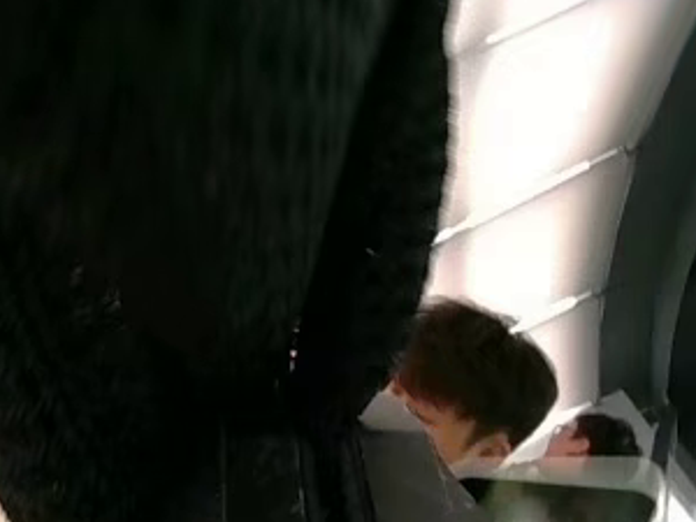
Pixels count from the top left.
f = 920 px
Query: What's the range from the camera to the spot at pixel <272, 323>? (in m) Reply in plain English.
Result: Approximately 0.077 metres.
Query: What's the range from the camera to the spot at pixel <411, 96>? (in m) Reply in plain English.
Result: Approximately 0.074 metres.
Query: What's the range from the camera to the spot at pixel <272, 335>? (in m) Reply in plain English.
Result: Approximately 0.078 metres.
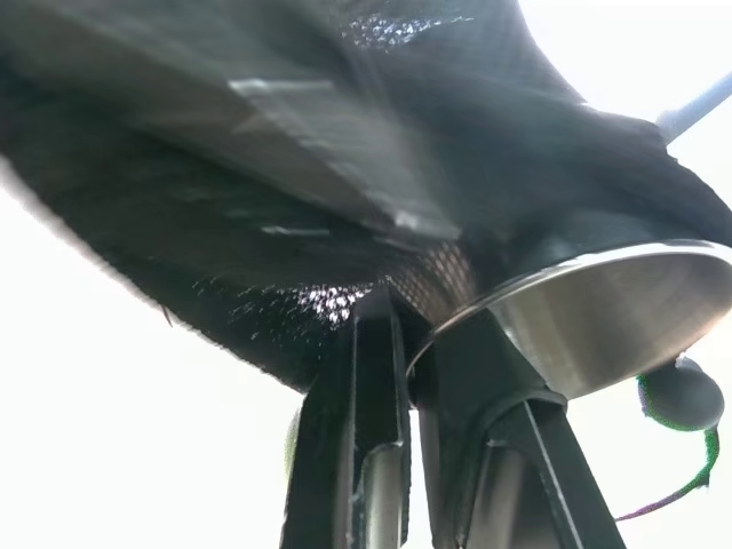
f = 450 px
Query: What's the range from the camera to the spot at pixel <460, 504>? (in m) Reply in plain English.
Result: Approximately 0.061 metres.
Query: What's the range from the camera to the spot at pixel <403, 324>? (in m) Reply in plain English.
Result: Approximately 0.072 metres.
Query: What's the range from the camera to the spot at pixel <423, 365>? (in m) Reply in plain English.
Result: Approximately 0.071 metres.
